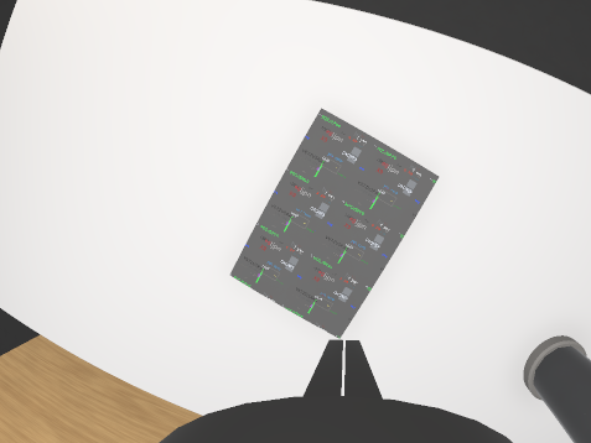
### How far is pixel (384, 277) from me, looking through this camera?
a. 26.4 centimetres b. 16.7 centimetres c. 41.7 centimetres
c

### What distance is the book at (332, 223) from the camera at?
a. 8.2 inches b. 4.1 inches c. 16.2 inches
c

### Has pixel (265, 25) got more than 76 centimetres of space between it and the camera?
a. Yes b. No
b

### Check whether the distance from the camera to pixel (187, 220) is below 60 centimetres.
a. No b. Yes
b

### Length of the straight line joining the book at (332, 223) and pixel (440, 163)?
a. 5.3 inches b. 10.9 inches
a

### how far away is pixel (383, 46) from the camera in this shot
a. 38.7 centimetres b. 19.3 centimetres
a

